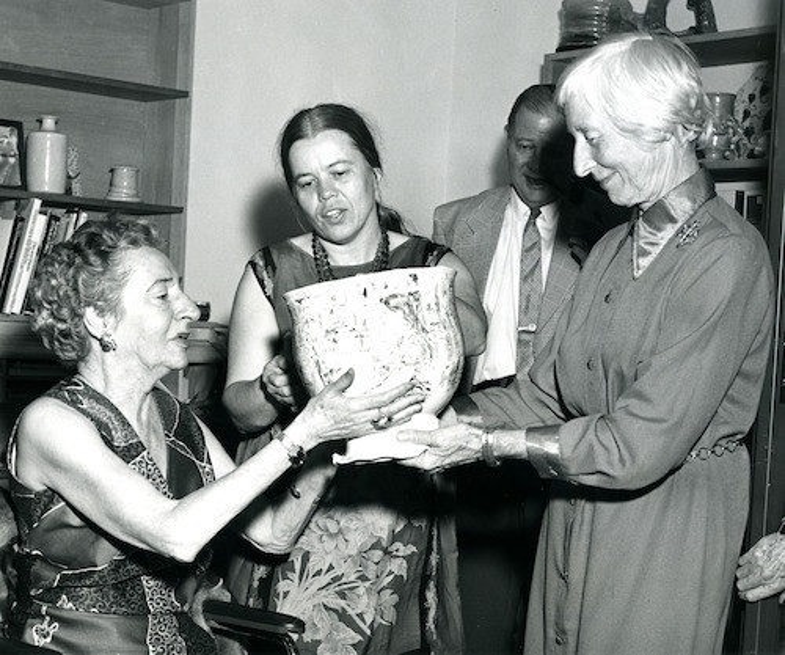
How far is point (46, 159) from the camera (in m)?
3.62
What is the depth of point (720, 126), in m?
3.60
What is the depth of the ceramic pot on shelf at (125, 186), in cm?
382.8
